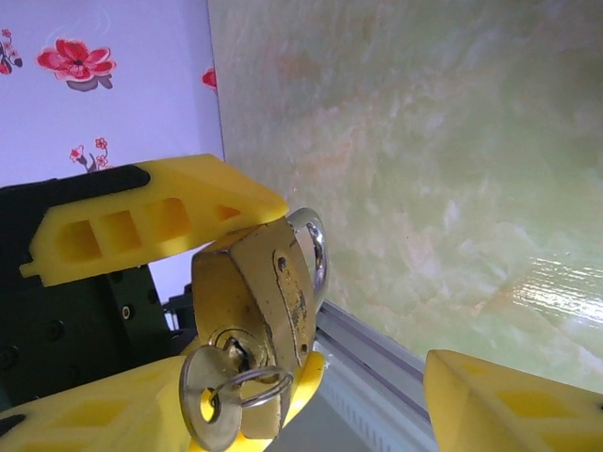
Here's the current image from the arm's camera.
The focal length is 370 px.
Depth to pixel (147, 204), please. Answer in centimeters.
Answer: 9.3 centimeters.
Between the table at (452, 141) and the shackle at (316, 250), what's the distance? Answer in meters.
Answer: 0.129 meters.
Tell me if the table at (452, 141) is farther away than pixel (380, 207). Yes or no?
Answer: No.
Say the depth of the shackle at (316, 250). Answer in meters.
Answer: 0.139 meters.
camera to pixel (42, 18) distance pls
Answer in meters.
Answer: 0.616 meters.
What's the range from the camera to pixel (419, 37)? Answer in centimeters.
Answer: 22.6 centimeters.
